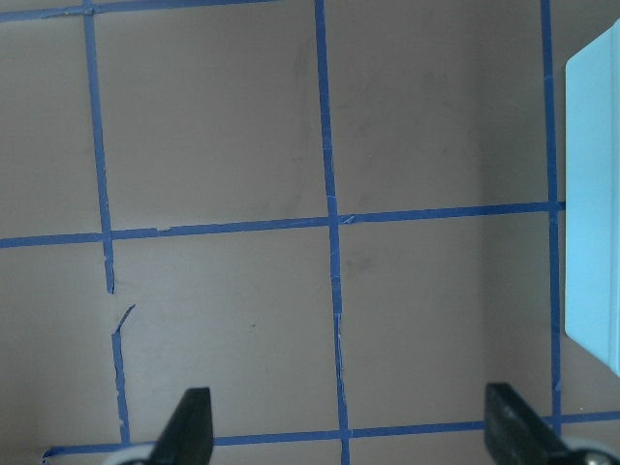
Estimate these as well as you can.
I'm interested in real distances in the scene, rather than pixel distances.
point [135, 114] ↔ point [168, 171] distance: 6.9 cm
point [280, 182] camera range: 48.2 cm
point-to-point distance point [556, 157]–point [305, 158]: 26.8 cm
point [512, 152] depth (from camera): 47.9 cm
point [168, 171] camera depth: 48.1 cm
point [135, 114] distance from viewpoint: 47.6 cm
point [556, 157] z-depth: 47.8 cm
